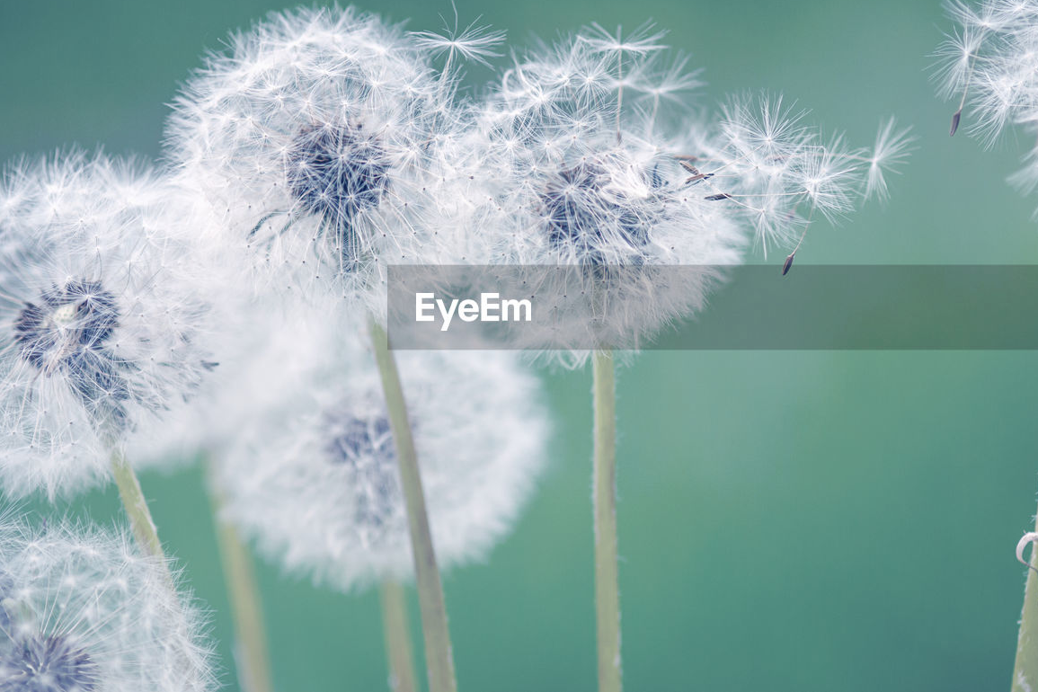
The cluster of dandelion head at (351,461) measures 2 inches across.
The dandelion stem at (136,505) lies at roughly 5 inches from the camera.
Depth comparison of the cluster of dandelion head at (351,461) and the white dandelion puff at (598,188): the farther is the cluster of dandelion head.
